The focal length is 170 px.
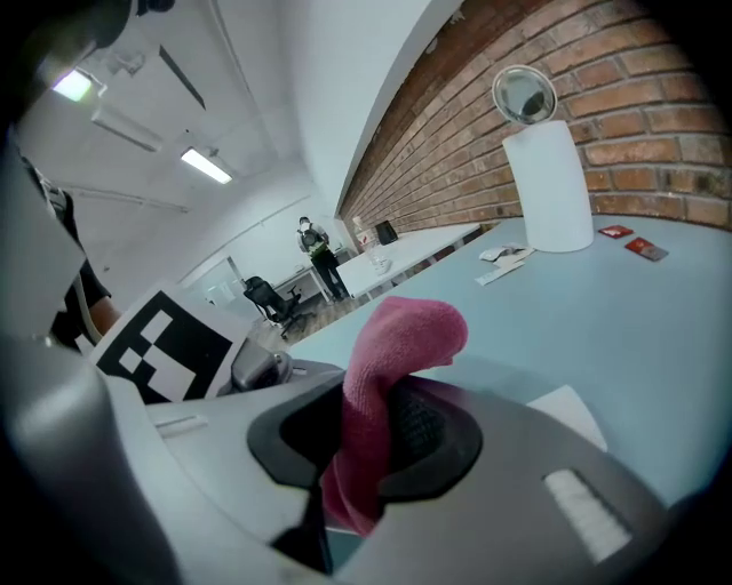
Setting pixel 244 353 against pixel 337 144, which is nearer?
pixel 244 353

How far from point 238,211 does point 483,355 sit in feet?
15.128

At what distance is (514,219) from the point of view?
0.446 meters

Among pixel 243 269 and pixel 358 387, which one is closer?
pixel 358 387

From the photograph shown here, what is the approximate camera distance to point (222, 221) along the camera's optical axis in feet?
10.111

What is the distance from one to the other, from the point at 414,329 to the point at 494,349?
12.7cm

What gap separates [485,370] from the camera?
13.7 centimetres

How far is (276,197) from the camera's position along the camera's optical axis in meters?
3.287

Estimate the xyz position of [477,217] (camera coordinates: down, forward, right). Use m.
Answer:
(-0.290, 0.623, 0.450)

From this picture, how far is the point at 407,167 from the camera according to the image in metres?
0.848

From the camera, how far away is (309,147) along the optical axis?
6.944 feet

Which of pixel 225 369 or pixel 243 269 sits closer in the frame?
pixel 225 369

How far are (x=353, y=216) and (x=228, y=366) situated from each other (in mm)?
2749

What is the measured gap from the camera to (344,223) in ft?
11.618

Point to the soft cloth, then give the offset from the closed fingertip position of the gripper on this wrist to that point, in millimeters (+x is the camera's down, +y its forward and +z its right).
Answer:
(394,342), offset (-23, -16, 20)

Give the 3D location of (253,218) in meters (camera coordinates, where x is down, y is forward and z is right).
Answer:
(-1.517, 3.267, -2.568)

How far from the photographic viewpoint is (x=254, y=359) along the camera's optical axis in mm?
81

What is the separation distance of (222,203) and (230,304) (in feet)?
7.645
